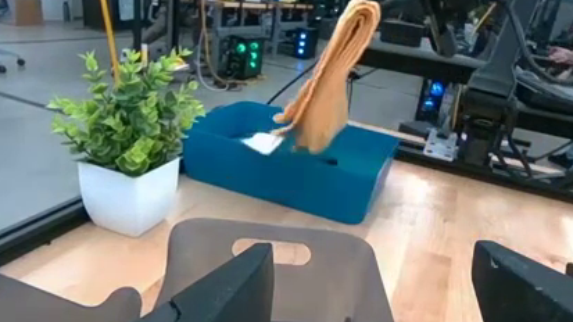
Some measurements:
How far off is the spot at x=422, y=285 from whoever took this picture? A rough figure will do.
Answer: 16 inches
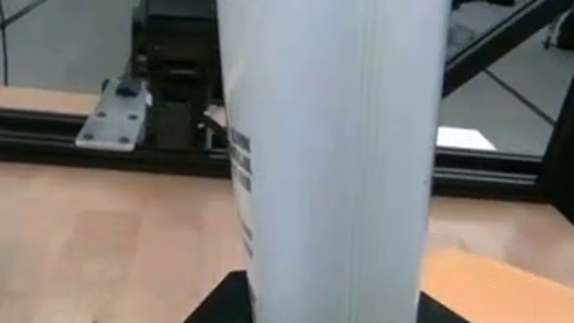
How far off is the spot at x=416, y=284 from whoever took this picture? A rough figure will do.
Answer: 3 inches
